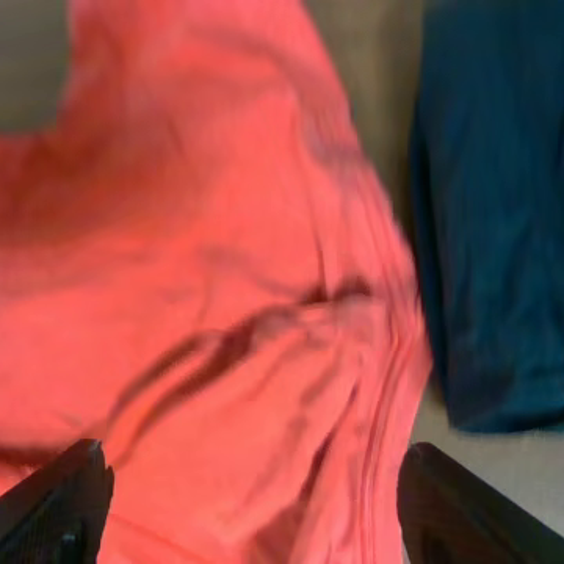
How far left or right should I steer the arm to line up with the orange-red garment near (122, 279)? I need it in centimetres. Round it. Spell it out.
left: nine centimetres
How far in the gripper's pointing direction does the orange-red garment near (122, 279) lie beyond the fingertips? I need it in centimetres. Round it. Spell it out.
twenty-four centimetres
